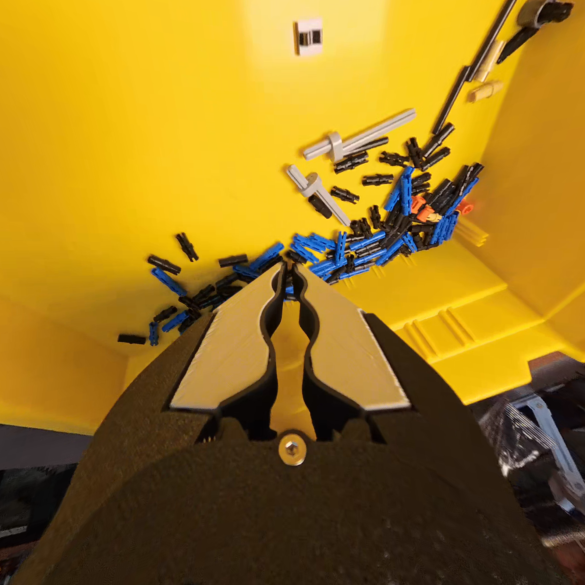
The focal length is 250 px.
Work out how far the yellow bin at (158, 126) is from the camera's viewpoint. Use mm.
87 mm

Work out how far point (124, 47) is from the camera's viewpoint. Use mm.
72 mm

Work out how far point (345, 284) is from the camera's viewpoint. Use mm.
181 mm

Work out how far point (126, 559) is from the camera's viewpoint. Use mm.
38 mm

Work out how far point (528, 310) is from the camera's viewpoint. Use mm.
147 mm

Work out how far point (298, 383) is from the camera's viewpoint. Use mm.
152 mm

